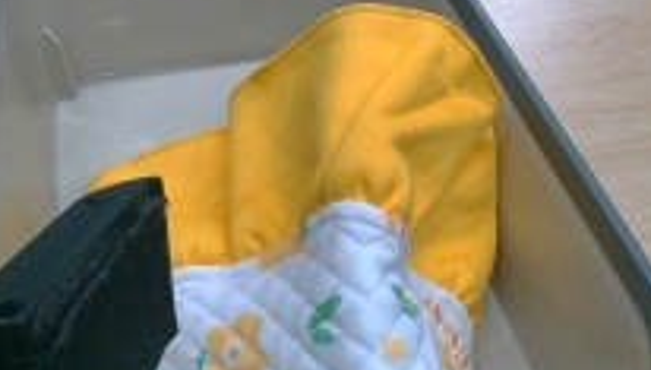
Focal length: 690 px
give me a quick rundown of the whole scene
A yellow and white quilted fabric item is lying in a greyish plastic bin with a darker rim. A black part, likely the gripper's finger, comes in from the lower left. A light wood-look surface shows outside the bin on the right.
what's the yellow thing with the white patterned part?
It's a fabric item, plain yellow on one part and quilted white with a small print on the other.
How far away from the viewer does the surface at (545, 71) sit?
39.3 centimeters
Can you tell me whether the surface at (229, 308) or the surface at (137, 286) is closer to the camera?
the surface at (137, 286)
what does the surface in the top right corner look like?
It's a light brown surface that looks like wood.
